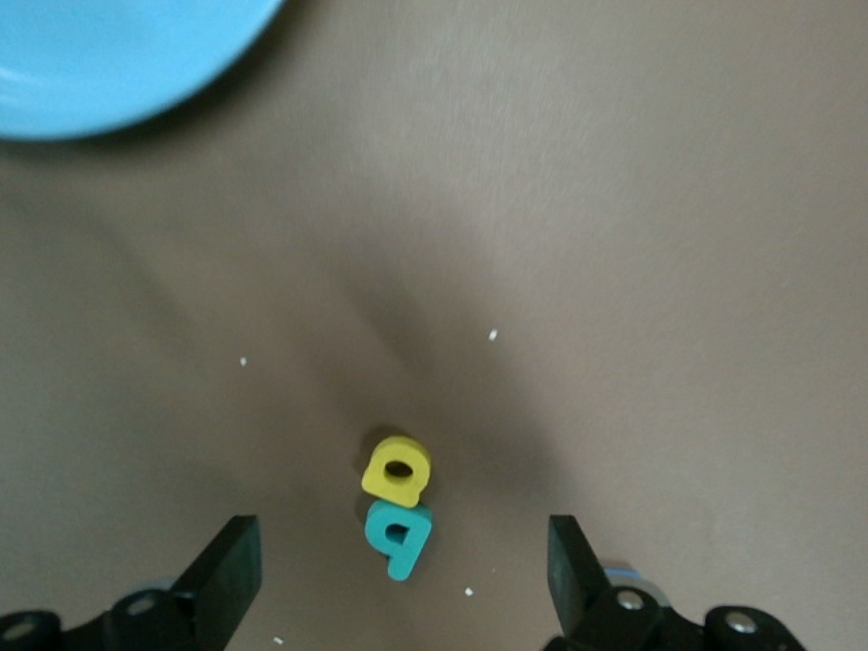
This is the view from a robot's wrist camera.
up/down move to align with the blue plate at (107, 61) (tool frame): up: 5.9 in
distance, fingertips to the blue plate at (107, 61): 7.0 in
